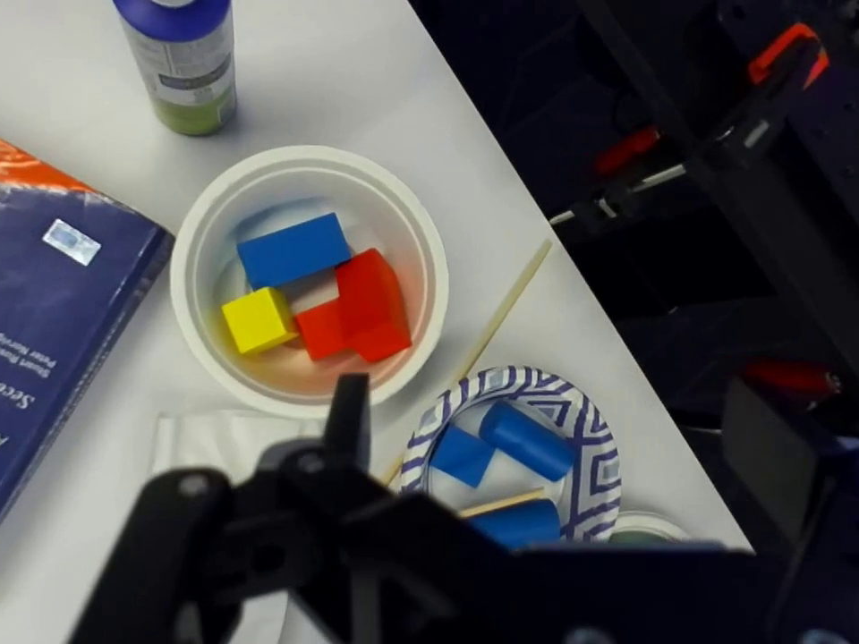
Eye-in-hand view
The real-world width of the yellow block located at <258, 321> is close to 3.7cm.
Taking its longest dimension, the blue block located at <293, 250> measures about 6.2cm.
The blue block located at <293, 250> has a width of 3.0cm.
distance from the patterned bowl located at <600, 470> to the stick located at <502, 504> is roughly 7.0cm
Measured in 3D, the distance from the white bowl located at <189, 270> to the yellow block located at <258, 321> is 4.7cm.
